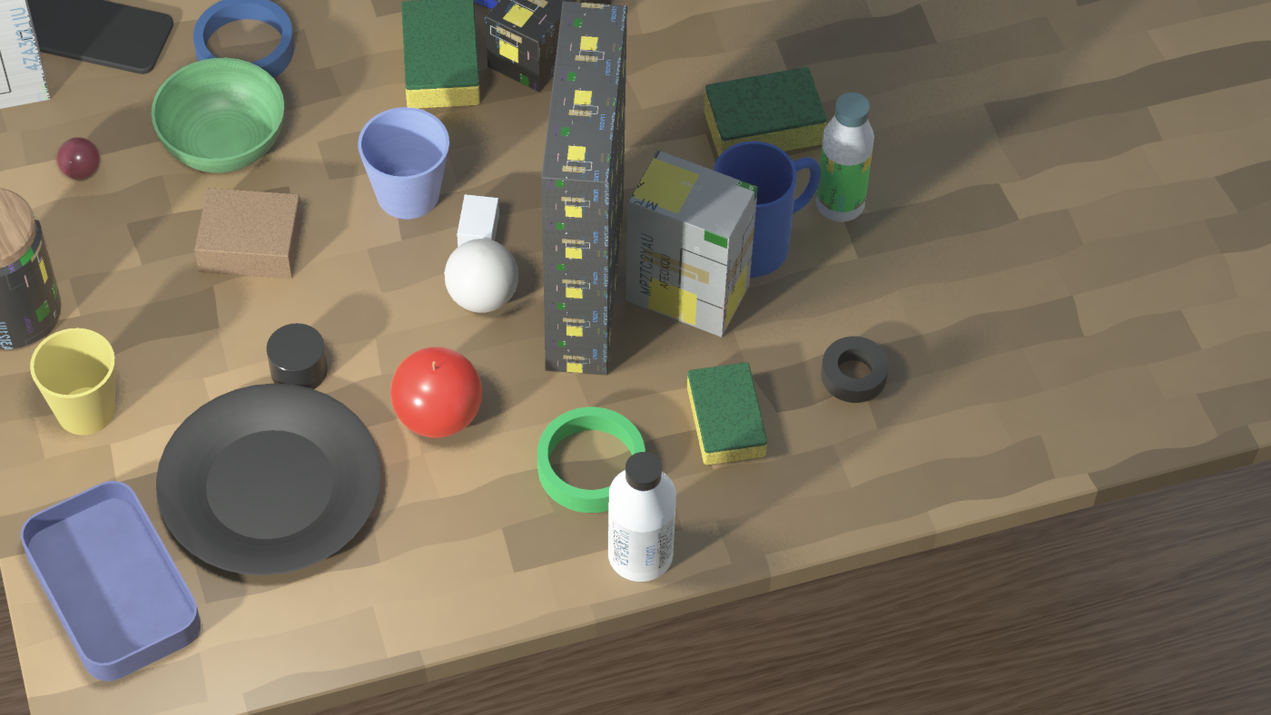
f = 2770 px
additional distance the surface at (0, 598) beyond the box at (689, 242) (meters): 0.76
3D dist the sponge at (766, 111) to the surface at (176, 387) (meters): 0.61
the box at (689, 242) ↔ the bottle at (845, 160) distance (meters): 0.19
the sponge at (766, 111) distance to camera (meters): 2.60
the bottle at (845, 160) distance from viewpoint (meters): 2.51
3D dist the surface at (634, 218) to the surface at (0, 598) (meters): 1.12
